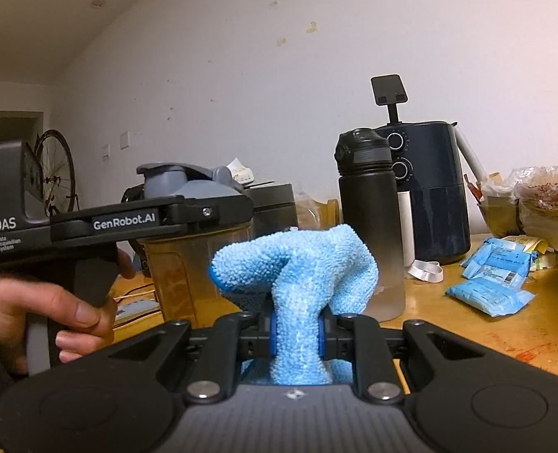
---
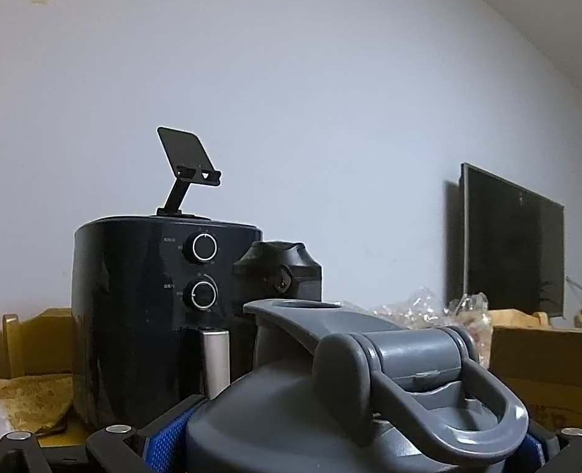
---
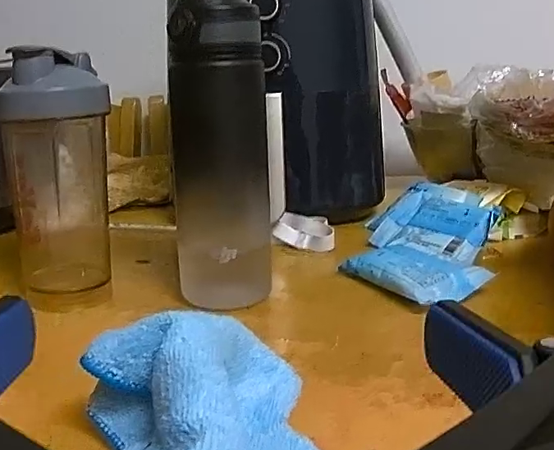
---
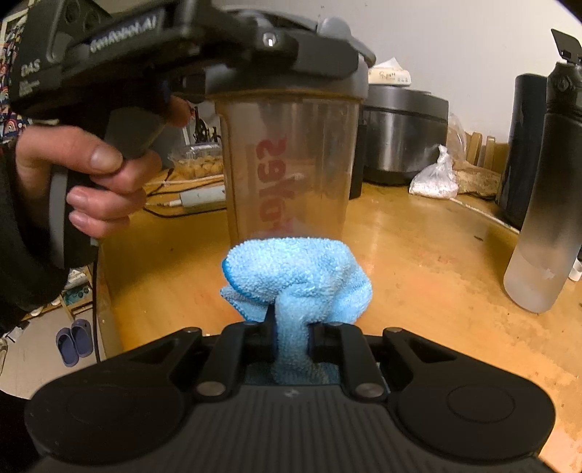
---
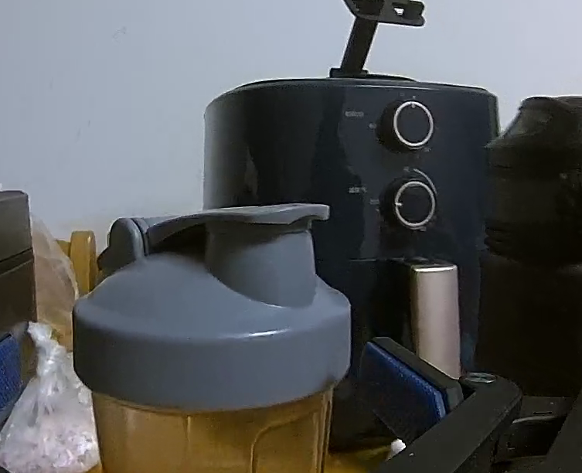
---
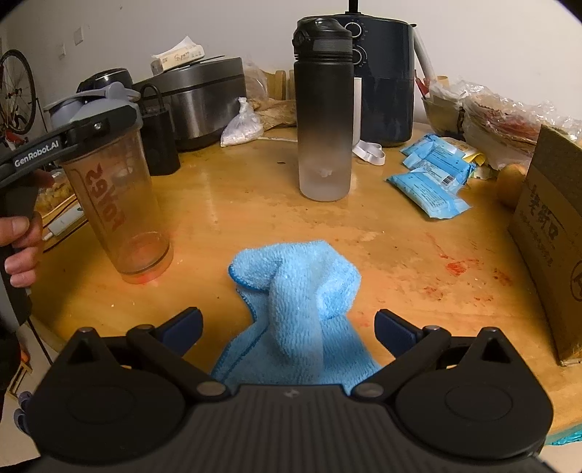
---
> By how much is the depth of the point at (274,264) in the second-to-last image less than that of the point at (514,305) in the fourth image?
31 mm
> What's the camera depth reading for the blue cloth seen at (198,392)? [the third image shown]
245 mm
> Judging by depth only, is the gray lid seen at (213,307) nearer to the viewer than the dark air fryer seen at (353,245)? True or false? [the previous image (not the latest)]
true
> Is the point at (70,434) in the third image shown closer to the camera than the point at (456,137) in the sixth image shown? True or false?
true
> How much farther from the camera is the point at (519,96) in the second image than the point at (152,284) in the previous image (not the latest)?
1810 mm
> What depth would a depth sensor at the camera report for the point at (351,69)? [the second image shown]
1348 mm
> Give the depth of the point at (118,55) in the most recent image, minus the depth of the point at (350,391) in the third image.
538 mm
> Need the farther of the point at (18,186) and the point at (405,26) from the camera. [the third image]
the point at (405,26)
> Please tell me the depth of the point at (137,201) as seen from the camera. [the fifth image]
819 mm
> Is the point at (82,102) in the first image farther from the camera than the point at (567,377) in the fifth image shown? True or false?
true
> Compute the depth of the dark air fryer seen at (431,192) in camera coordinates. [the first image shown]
547 mm
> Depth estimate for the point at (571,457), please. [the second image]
74 mm
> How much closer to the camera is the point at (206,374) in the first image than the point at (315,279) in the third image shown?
483 mm
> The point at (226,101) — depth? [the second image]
1106 mm
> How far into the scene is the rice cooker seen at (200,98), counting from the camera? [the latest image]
513 mm
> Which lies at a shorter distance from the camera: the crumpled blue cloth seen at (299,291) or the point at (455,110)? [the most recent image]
the crumpled blue cloth seen at (299,291)
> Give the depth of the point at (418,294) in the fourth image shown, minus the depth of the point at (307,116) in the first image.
-878 mm
